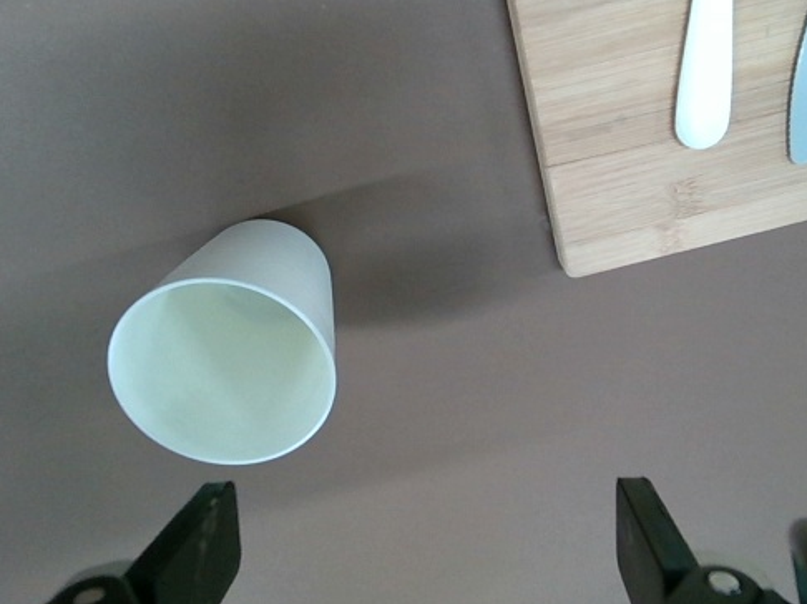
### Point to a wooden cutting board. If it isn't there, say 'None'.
column 615, row 19

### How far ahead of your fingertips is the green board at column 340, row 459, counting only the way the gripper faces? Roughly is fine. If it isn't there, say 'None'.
None

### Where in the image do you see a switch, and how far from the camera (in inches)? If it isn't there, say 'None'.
None

